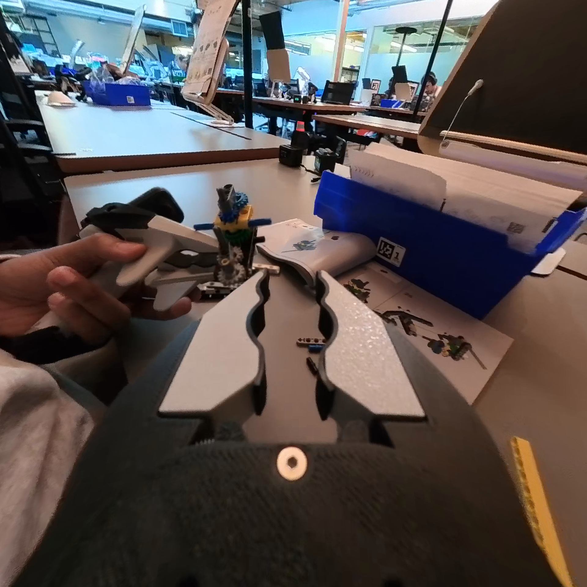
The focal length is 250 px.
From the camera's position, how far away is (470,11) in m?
4.079

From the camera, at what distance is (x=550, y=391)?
0.220 meters

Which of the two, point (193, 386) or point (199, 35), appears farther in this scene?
point (199, 35)

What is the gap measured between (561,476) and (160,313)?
32.0 centimetres

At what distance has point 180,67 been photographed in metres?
4.351

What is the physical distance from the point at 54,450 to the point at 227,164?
766 millimetres

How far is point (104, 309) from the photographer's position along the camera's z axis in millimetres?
181

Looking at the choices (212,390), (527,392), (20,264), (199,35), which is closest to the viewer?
(212,390)

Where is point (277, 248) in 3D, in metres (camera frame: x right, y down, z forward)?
(-0.023, -0.066, 0.364)

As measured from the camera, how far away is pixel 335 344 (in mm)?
84

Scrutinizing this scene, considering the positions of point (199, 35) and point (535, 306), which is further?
point (199, 35)

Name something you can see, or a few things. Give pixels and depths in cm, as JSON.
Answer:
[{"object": "blue bin", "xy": [429, 251], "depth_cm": 29.3}, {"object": "open instruction booklet", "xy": [317, 251], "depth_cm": 33.0}, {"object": "table", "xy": [197, 187], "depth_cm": 56.8}, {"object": "assembly", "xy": [233, 241], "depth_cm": 17.1}]

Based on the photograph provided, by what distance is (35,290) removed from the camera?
18.2 centimetres

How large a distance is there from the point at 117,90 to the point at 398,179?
1.944m

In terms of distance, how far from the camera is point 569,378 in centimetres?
23.2

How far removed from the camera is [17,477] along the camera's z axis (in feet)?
0.362

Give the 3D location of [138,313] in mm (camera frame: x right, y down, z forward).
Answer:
(-139, 18, 221)

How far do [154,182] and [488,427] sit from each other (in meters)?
0.701
